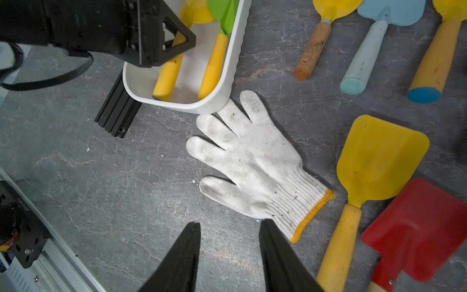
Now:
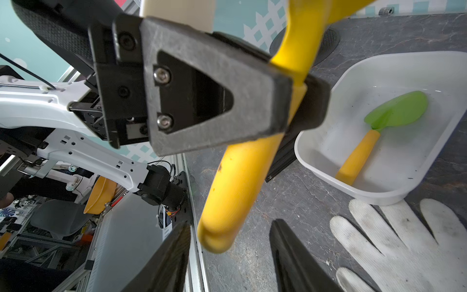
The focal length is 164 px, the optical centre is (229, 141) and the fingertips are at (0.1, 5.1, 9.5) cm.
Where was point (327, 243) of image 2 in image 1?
[190, 165]
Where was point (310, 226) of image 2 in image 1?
[174, 159]
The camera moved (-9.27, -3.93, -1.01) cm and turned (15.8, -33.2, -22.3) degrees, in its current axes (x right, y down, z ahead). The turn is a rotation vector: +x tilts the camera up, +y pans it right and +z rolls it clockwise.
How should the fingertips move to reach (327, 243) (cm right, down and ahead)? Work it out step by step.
Same point in image 1: (190, 165)
Lens distortion: small
Corrected for the turn = (190, 165) rotated by (-15.8, 33.2, 22.3) degrees = (270, 216)
Parallax in x = 270 - 327 = -57 px
Pixels from centre = 270 - 229 = 41 px
Depth = (focal length * move right - pixels from centre * move ahead) / parallax = (164 * (-9.27) - 41 * (-1.01)) / (-57) = (-1520.28 - (-41.41)) / (-57) = -1478.87 / (-57) = 25.9 cm
Right of the camera: about 15.5 cm
Down from the camera: about 15.1 cm
From the fingertips = (right, down, depth) - fingertips = (15.5, 15.1, 25.9) - (0.1, 5.1, 9.5) = (15.4, 10.0, 16.4) cm
Between the fingers? no
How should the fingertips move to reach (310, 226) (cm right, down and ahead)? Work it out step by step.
Same point in image 1: (174, 159)
Lens distortion: small
Corrected for the turn = (174, 159) rotated by (-15.8, 33.2, 22.3) degrees = (258, 202)
Parallax in x = 258 - 310 = -52 px
Pixels from centre = 258 - 229 = 29 px
Depth = (focal length * move right - pixels from centre * move ahead) / parallax = (164 * (-9.27) - 29 * (-1.01)) / (-52) = (-1520.28 - (-29.29)) / (-52) = -1490.99 / (-52) = 28.7 cm
Right of the camera: about 14.2 cm
Down from the camera: about 14.0 cm
From the fingertips = (right, down, depth) - fingertips = (14.2, 14.0, 28.7) - (0.1, 5.1, 9.5) = (14.1, 8.9, 19.2) cm
Between the fingers? no
